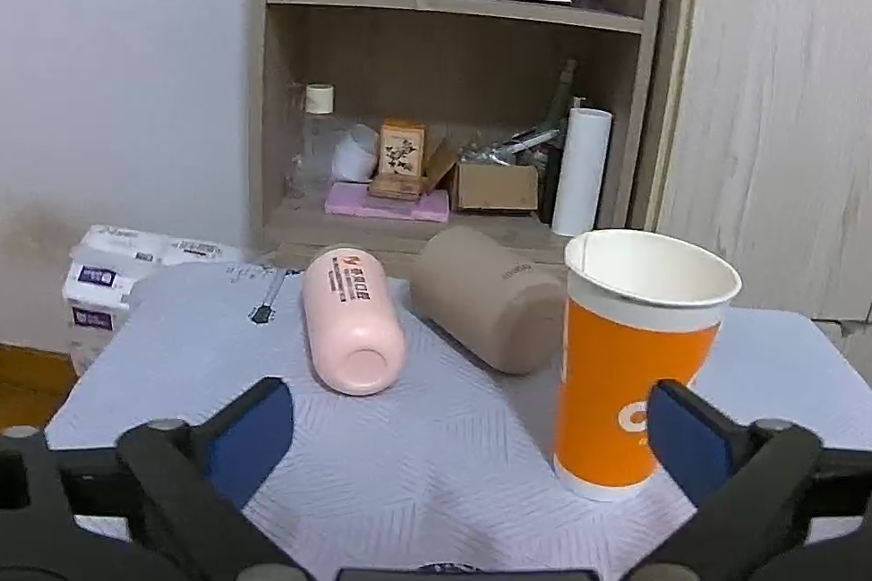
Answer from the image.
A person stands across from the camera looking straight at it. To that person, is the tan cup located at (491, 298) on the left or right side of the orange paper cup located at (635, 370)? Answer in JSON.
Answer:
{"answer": "right"}
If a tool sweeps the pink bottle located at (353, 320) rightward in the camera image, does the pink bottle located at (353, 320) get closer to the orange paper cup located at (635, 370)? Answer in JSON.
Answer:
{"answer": "yes"}
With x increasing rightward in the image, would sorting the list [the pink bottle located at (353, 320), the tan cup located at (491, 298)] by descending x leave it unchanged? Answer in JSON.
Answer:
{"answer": "no"}
